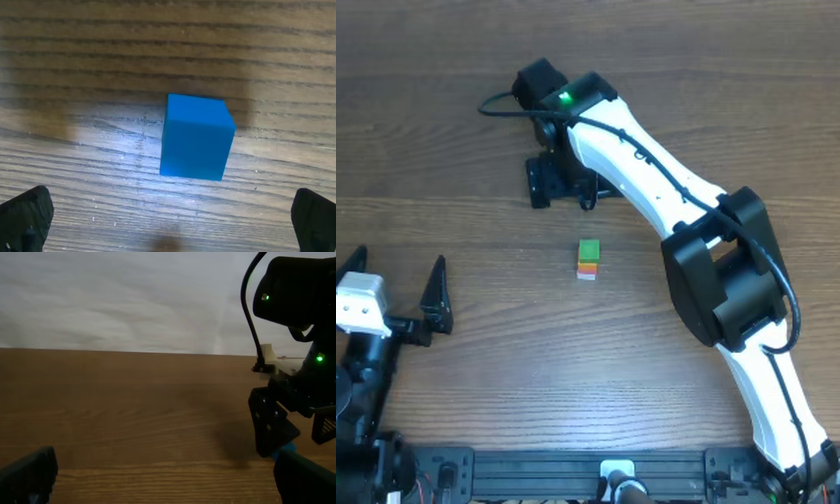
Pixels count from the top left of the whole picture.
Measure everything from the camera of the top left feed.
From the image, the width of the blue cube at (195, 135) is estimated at 2.7 cm.
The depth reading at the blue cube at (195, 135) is 9.5 cm.
